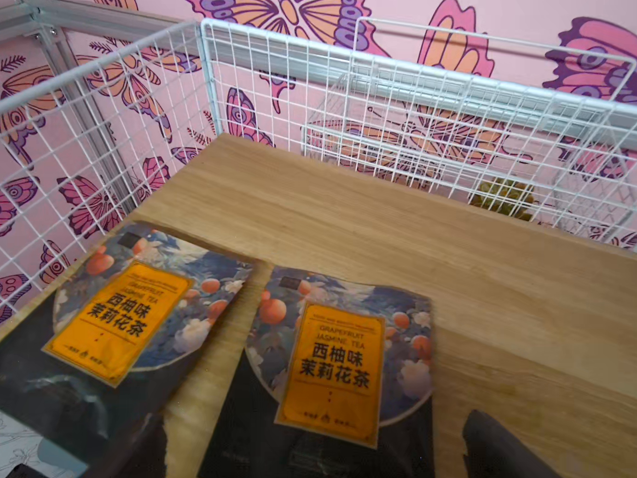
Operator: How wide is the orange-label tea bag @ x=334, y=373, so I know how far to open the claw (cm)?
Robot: 3.7 cm
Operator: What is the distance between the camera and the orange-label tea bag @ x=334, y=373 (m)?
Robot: 0.126 m
